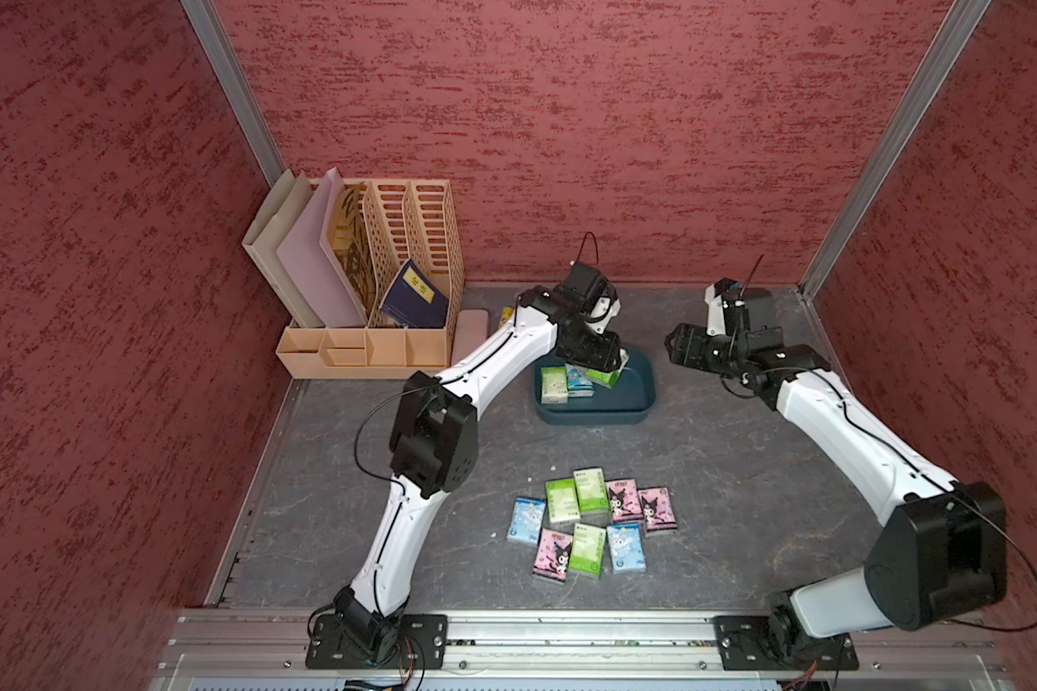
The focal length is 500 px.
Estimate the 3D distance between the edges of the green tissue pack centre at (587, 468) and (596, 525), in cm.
9.7
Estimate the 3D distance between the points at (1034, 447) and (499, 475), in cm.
80.4
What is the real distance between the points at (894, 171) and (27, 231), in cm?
133.1
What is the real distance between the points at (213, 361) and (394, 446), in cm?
45.8
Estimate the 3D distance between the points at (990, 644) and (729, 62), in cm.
100.9
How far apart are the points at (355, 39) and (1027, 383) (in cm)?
114.7
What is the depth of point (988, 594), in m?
0.447
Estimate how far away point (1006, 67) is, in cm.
74.0
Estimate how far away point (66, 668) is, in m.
0.593
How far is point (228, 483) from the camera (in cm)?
89.0
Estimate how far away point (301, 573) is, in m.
0.824
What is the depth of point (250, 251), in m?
0.880
